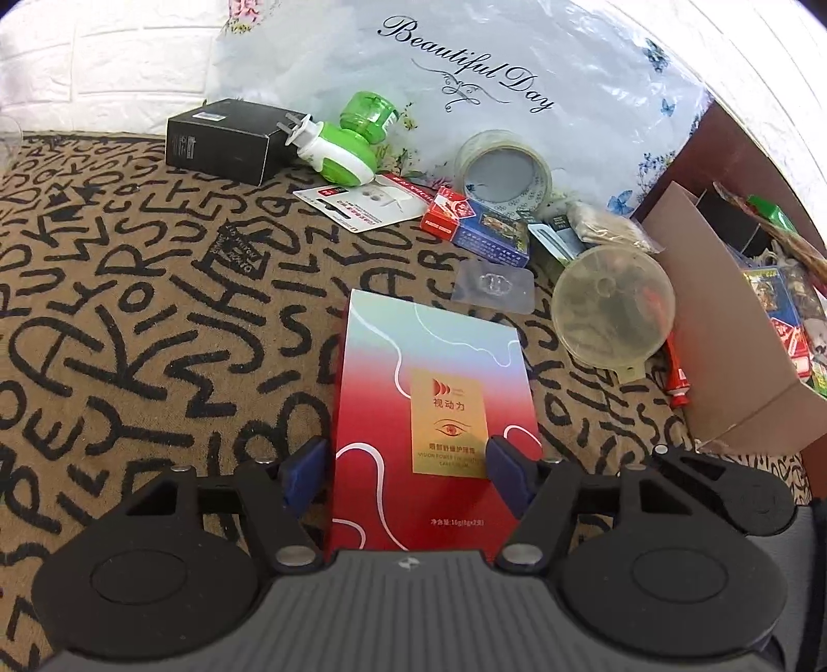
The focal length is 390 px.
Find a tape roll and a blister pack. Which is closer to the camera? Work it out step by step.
Tape roll: at (504, 168), depth ≈ 32.7 cm
Blister pack: at (493, 285), depth ≈ 26.0 cm
Compare the depths: 26.0 < 32.7
Closer: blister pack
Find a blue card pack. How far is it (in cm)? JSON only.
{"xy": [480, 227], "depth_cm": 29.1}
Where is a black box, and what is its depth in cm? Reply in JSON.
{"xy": [223, 137], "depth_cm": 23.9}
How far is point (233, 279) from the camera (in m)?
0.203
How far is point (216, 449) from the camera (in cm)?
14.6
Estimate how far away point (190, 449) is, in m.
0.142
